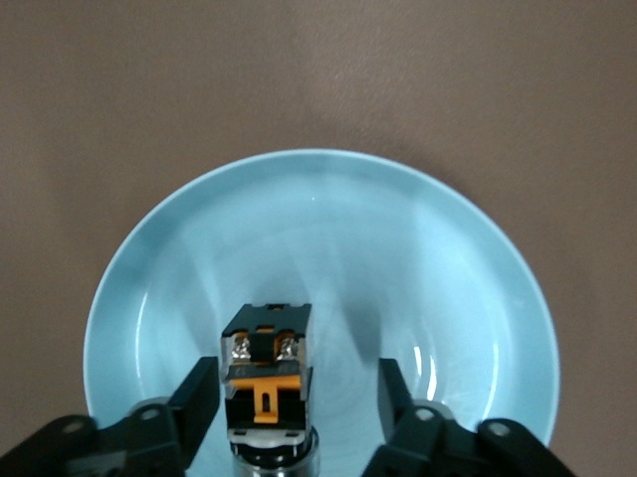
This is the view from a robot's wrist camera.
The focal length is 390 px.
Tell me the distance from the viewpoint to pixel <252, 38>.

~15 cm.

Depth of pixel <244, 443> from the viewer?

~14 cm.

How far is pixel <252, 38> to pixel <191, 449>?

~15 cm.

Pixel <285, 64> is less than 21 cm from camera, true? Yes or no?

Yes.

